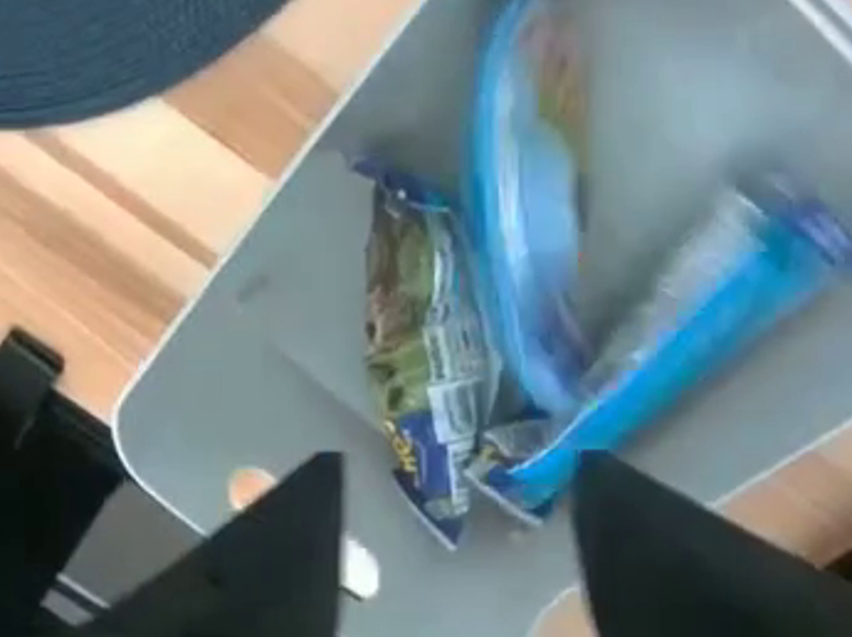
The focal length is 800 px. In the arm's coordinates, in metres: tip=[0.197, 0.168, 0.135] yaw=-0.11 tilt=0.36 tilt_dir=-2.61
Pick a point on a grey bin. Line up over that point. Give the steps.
Grey bin: at (744, 72)
Where the gripper would land: (571, 142)
Offset right in the picture ≈ 0.042 m
Offset up in the picture ≈ 0.024 m
Picture right, in the arm's axes = (cos(yaw), sin(yaw)) = (cos(-0.11), sin(-0.11)) = (0.994, -0.110)
Picture up, in the arm's axes = (-sin(yaw), cos(yaw)) = (0.110, 0.994)
Move = offset right · picture right + offset up · picture up = 0.042 · (0.994, -0.110) + 0.024 · (0.110, 0.994) = (0.044, 0.019) m
Goal = tip + move = (0.197, 0.168) + (0.044, 0.019) = (0.241, 0.187) m
Length of the move = √(0.044² + 0.019²) = 0.048 m
Already lined up (within 0.02 m)? 0.048 ≥ 0.02, so no
